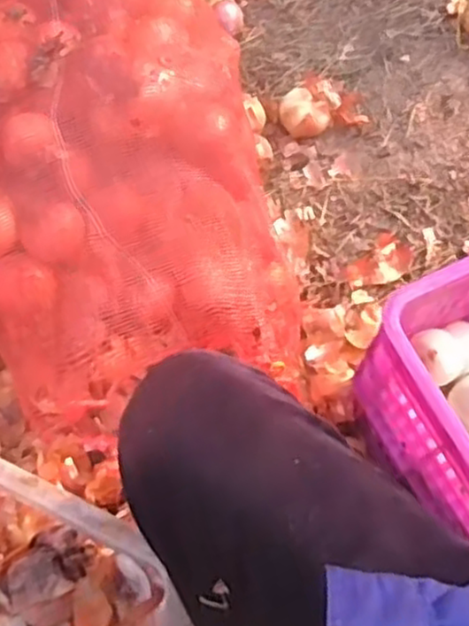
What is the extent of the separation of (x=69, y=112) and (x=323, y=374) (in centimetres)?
45.8

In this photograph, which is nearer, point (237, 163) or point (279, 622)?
point (279, 622)

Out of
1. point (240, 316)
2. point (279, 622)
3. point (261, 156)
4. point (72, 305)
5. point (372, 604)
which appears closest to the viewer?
point (372, 604)

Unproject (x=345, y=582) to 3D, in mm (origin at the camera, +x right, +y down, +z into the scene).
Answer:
(57, 137, 386)

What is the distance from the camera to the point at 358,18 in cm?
121.5

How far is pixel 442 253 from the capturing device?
3.295 feet

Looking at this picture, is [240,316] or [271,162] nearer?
[240,316]

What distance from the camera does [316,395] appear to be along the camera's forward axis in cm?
89.8

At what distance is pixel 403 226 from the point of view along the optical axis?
40.28 inches

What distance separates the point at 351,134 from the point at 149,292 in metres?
0.490

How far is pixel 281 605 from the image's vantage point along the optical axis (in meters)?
0.439

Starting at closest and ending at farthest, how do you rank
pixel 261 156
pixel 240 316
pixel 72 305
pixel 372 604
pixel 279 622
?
pixel 372 604 < pixel 279 622 < pixel 240 316 < pixel 72 305 < pixel 261 156

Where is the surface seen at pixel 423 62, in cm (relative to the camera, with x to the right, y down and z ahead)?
(32.1, -42.5, 116.8)

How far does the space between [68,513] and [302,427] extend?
237 mm

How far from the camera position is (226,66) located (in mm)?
909

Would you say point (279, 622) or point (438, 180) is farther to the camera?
point (438, 180)

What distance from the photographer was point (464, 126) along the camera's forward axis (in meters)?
1.086

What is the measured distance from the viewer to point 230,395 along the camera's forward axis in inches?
18.32

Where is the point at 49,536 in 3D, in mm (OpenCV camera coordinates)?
(-174, 207, 689)

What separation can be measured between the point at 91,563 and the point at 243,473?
1.031ft

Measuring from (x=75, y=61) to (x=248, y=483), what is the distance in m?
0.611

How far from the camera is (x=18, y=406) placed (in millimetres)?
899

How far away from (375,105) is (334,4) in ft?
0.833
